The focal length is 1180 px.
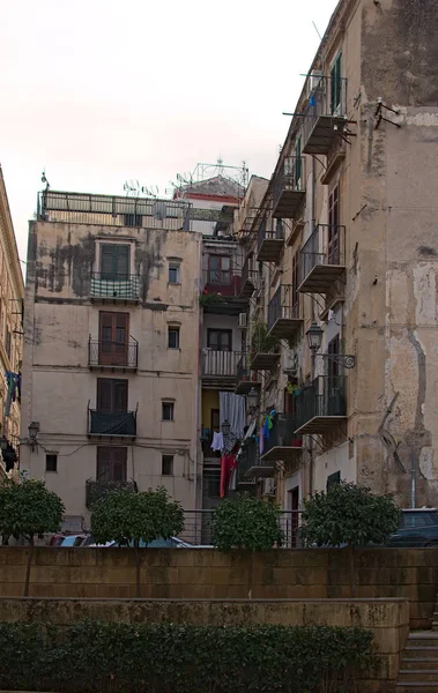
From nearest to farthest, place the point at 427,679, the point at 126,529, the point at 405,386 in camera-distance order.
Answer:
the point at 427,679, the point at 126,529, the point at 405,386

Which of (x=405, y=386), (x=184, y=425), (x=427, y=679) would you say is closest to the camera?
(x=427, y=679)

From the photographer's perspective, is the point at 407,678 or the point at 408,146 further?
the point at 408,146

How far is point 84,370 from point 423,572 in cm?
2607

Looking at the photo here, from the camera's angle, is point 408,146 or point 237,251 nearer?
point 408,146

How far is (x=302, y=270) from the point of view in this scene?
30.5m

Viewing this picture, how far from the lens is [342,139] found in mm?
27672

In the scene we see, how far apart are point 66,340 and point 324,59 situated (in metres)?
19.5

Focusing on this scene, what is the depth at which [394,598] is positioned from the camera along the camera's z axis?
1916cm

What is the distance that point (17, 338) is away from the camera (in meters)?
66.0

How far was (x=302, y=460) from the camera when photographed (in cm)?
3212

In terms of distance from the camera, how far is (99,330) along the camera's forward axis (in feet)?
153

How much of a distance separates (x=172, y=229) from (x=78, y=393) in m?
8.57

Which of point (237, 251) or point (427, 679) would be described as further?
point (237, 251)

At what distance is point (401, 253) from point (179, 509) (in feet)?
26.6

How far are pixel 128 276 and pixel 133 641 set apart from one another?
30.0m

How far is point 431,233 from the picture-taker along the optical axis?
26625 mm

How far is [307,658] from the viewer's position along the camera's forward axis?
59.3ft

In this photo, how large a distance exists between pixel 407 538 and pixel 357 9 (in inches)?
485

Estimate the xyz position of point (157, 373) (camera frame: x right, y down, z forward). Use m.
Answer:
(-2.44, 1.08, 47.12)

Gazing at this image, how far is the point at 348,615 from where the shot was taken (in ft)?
61.6

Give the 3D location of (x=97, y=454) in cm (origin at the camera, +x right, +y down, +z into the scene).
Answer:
(-469, 417, 4566)

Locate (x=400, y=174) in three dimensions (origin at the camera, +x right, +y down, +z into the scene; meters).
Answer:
(4.11, -3.89, 26.80)
